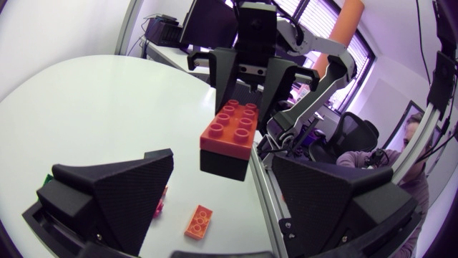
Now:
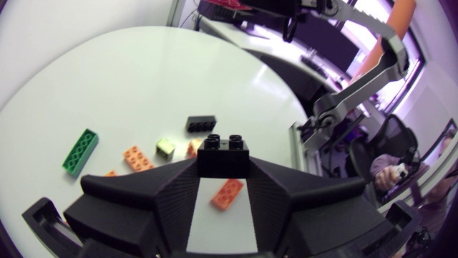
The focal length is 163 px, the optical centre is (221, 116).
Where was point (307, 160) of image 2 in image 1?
[269, 175]
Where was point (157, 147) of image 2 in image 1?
hidden
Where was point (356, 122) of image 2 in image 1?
[311, 126]
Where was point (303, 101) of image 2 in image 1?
hidden
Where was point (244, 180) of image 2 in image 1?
[211, 208]
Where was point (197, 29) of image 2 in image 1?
[144, 55]
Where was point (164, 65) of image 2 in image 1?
[114, 99]
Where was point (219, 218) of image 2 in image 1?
[196, 247]
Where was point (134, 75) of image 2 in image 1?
[85, 112]
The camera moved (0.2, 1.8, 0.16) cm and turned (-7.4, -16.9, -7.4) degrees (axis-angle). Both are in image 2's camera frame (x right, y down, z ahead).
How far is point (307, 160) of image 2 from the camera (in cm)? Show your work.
Same point in image 1: (269, 175)
Lens distortion: too large to triangulate
Estimated depth ≈ 36.7 cm
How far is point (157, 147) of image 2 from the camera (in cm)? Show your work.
Same point in image 1: hidden, so can't triangulate
Estimated depth ≈ 28.0 cm
